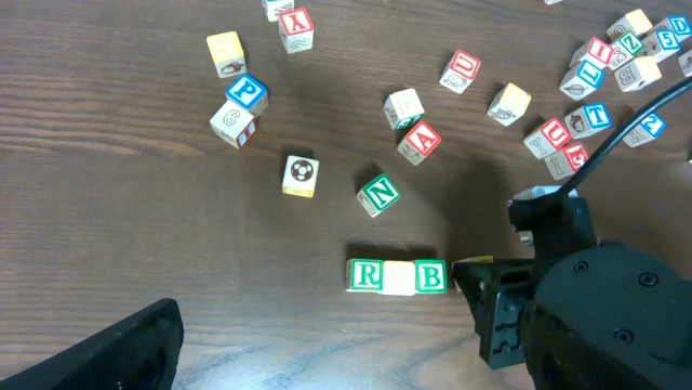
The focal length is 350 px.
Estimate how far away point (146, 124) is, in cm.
34.6
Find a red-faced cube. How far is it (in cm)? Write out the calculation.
Pixel: (422, 140)
Edges: (405, 158), (432, 129)
Size in pixels = sqrt((432 - 405)^2 + (158 - 129)^2) = 40 px
Actual size ≈ 4.0 cm
Distance = focal length * actual size / size in pixels = 350 * 4.0 / 40 = 35.0 cm
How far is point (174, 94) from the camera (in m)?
0.358
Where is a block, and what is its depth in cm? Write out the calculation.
Pixel: (224, 42)
Edges: (212, 59), (242, 49)
Size in pixels = sqrt((242 - 212)^2 + (59 - 49)^2) = 32 px
Actual size ≈ 3.1 cm
Distance = focal length * actual size / size in pixels = 350 * 3.1 / 32 = 33.9 cm
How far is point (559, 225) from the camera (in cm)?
23.5
